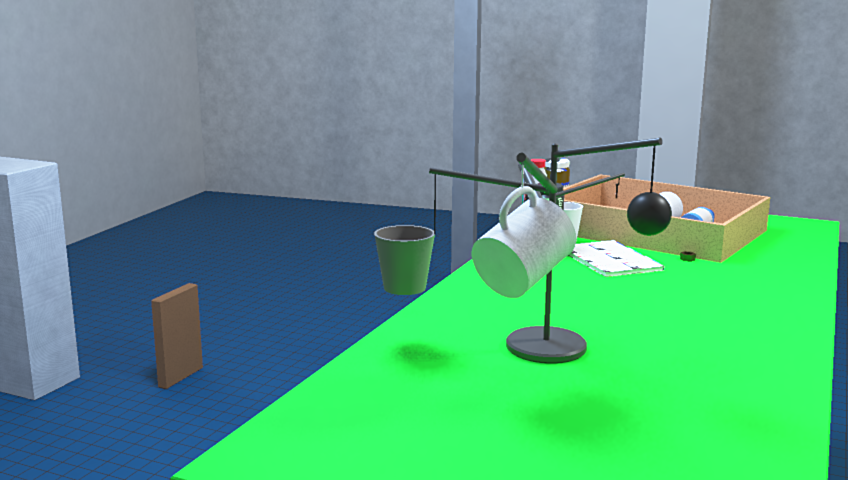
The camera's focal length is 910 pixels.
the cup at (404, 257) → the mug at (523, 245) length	22 centimetres
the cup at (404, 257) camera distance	128 centimetres
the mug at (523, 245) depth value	112 centimetres
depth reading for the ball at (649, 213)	115 centimetres
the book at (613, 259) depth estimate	174 centimetres
